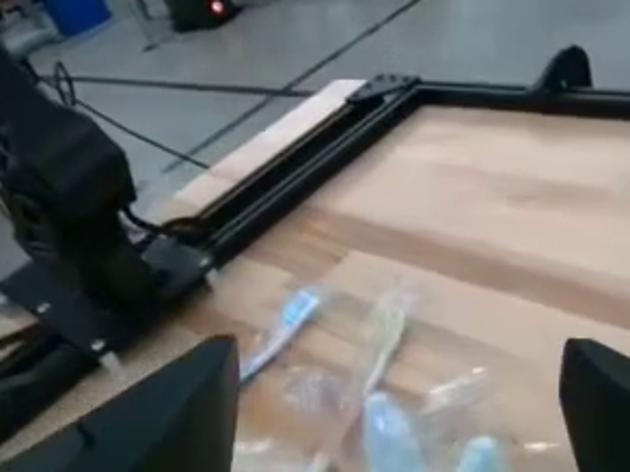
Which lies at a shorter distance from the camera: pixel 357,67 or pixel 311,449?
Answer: Pixel 311,449 is in front.
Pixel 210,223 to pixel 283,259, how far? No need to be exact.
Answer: That's roughly 10 centimetres.
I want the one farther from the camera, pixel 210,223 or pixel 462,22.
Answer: Pixel 462,22 is the more distant one.
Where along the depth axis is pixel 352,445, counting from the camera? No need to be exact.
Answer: Roughly 40 centimetres from the viewpoint.
